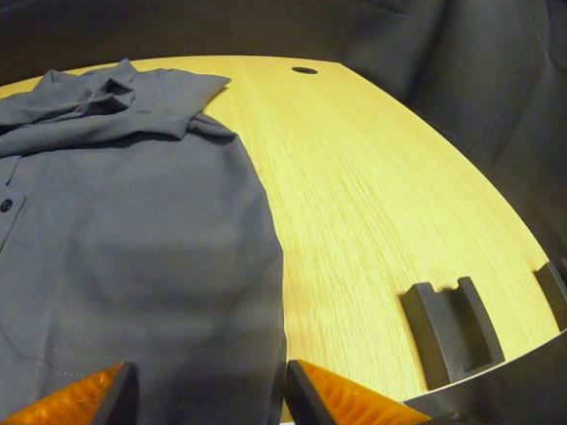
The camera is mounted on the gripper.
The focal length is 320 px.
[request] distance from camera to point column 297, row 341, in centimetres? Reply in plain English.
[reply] In camera coordinates, point column 297, row 341 has a depth of 15.9 cm.
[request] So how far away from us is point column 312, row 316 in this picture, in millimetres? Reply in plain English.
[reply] The camera is separated from point column 312, row 316 by 173 mm.
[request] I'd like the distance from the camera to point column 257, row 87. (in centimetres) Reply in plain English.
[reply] Along the camera's viewing axis, point column 257, row 87 is 47.5 cm out.
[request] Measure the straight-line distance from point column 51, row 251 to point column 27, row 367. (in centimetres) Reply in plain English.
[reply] Point column 51, row 251 and point column 27, row 367 are 9.5 cm apart.
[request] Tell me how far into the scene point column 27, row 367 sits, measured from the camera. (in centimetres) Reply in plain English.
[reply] Relative to the camera, point column 27, row 367 sits at a depth of 10.4 cm.
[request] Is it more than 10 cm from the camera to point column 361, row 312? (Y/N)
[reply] Y
